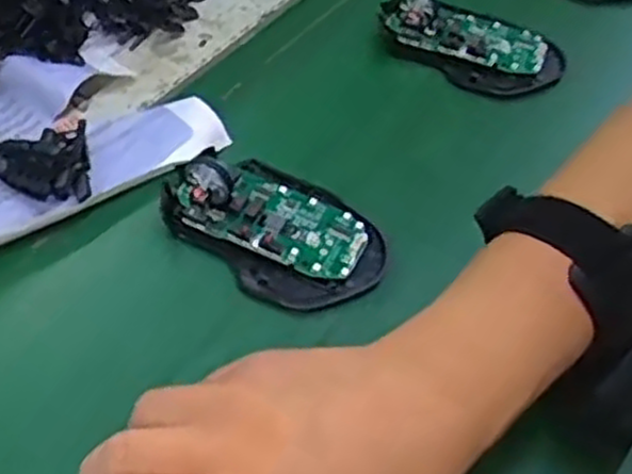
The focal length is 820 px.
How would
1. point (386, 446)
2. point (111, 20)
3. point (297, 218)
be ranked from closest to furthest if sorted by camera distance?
1. point (386, 446)
2. point (297, 218)
3. point (111, 20)

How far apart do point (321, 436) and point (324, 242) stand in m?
0.143

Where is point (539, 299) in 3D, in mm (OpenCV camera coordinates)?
(81, 22, 312)

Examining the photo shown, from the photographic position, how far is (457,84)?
516 millimetres

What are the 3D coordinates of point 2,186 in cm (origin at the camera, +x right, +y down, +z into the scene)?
(-16.4, -2.6, 41.5)

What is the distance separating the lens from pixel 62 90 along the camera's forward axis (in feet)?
1.460

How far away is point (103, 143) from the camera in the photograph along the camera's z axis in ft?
1.468

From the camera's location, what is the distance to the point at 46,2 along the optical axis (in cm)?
47.7

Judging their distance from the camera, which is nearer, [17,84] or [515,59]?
[17,84]

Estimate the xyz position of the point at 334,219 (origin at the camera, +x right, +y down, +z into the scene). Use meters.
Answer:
(0.009, -0.009, 0.422)

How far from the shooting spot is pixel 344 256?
16.13 inches

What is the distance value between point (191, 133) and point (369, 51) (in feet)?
0.488

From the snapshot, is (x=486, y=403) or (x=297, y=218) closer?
(x=486, y=403)

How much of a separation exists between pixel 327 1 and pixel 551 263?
1.023 feet

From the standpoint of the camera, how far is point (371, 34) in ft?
1.756

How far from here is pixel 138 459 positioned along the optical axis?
28.1 centimetres

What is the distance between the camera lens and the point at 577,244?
32.5 cm

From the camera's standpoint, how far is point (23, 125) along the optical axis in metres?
0.445

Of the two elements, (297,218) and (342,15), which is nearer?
(297,218)

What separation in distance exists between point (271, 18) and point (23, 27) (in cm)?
16.5

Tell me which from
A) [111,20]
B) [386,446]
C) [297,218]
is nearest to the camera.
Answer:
[386,446]

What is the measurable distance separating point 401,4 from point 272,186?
0.577ft

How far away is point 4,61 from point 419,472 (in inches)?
12.74
